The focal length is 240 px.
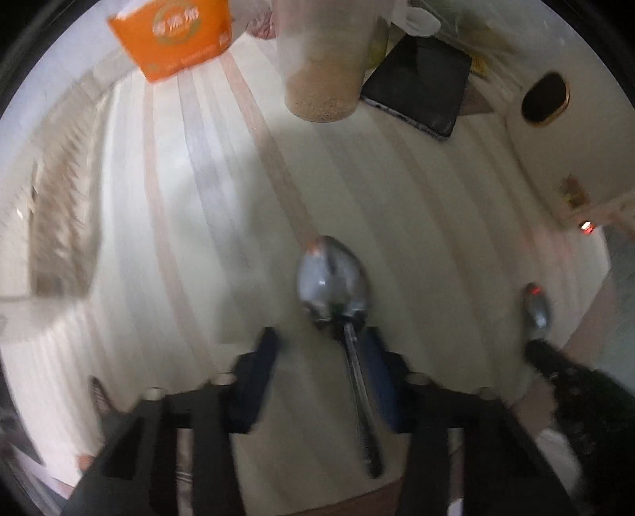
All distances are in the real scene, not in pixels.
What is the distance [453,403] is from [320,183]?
0.437 ft

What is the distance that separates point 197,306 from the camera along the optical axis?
0.432 feet

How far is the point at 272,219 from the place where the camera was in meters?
0.140

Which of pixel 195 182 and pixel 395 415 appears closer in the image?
pixel 395 415

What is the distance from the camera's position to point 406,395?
0.069 metres

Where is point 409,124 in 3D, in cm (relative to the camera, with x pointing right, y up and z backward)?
(6.7, 10.8, -15.1)

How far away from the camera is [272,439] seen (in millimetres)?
122

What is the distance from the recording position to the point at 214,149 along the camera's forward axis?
144 millimetres

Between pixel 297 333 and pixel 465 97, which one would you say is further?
pixel 465 97

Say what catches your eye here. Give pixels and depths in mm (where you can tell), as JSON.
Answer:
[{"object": "longer oval spoon", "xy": [332, 282], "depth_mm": 114}, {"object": "clear tray", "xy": [56, 222]}]

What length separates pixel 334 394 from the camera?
0.420ft

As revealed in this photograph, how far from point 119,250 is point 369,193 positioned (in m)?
0.179

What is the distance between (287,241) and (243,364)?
0.076 metres

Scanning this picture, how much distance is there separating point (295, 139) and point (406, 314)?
5.19 inches

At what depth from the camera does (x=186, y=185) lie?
14.0 centimetres

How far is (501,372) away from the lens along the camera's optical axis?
131 millimetres

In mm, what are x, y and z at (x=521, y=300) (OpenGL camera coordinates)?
(155, -24, -139)

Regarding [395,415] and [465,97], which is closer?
[395,415]
